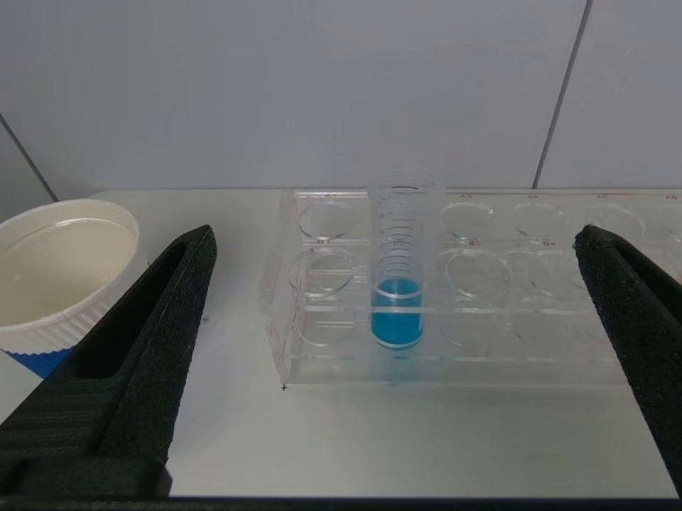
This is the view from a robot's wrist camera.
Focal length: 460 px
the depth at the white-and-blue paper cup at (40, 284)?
around 237 mm
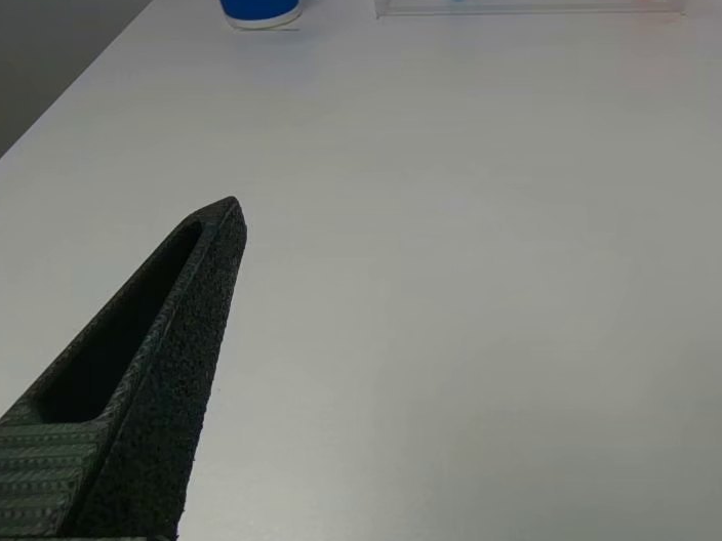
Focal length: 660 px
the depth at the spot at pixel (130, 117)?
around 433 mm
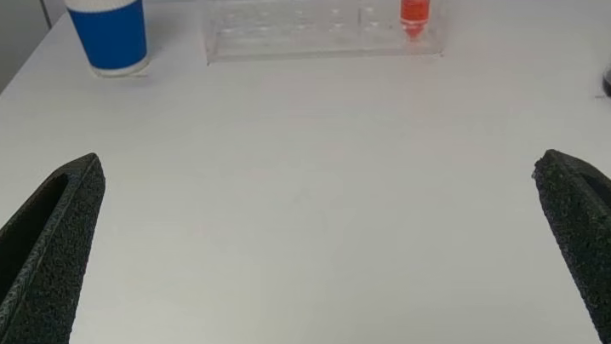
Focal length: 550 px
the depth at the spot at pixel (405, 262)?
around 344 mm
